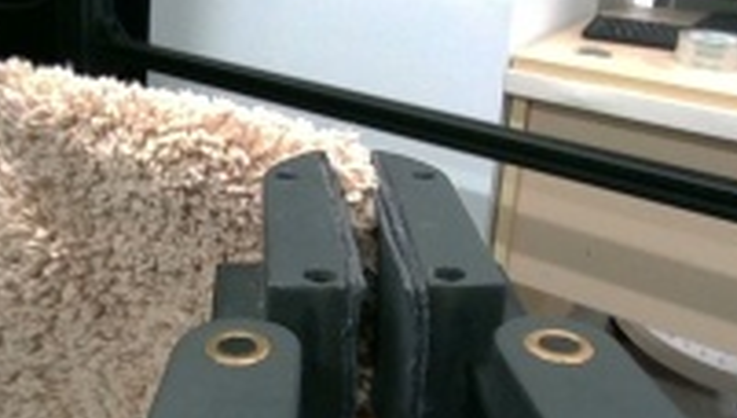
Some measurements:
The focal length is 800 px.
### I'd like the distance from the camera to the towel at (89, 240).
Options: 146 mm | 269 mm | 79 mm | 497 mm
146 mm

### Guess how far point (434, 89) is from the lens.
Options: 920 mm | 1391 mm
1391 mm

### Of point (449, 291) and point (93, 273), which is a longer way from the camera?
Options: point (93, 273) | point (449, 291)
point (93, 273)

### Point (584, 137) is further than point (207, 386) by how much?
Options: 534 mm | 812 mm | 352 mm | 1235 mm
1235 mm

